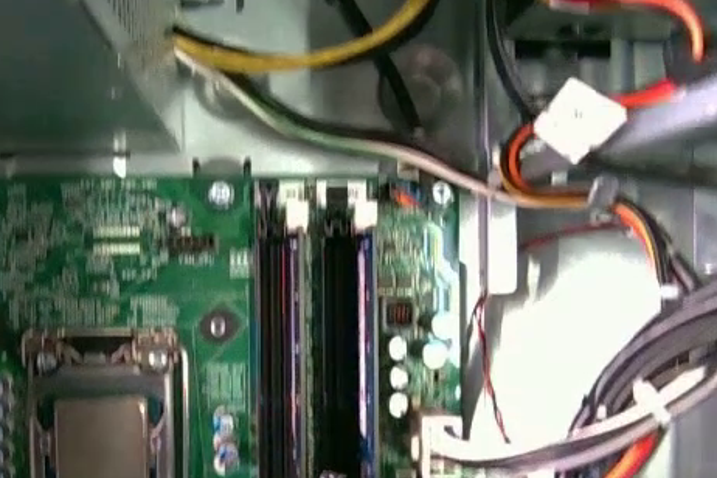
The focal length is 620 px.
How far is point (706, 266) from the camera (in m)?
0.163
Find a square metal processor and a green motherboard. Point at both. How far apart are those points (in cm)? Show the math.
Square metal processor: at (103, 433), depth ≈ 19.6 cm
Green motherboard: at (30, 368), depth ≈ 19.8 cm
Offset across the image ≈ 3.2 cm
Depth offset = 19.8 − 19.6 = 0.2 cm
Distance = √(offset across the image² + depth offset²) = √(3.2² + 0.2²) = 3.2 cm
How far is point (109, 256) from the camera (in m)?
0.202
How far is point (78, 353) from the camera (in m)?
0.199
